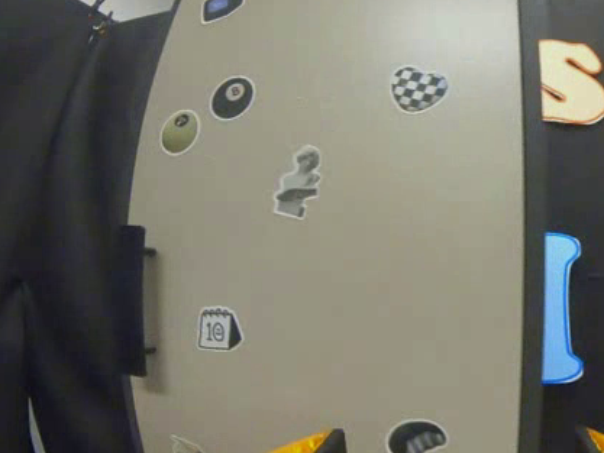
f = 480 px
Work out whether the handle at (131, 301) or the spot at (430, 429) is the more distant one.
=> the handle at (131, 301)
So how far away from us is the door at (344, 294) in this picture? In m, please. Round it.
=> 0.34 m
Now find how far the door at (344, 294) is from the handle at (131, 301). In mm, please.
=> 186 mm
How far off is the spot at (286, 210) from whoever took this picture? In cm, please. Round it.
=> 36 cm
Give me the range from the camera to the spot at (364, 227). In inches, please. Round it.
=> 13 in
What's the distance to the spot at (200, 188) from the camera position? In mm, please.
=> 398 mm
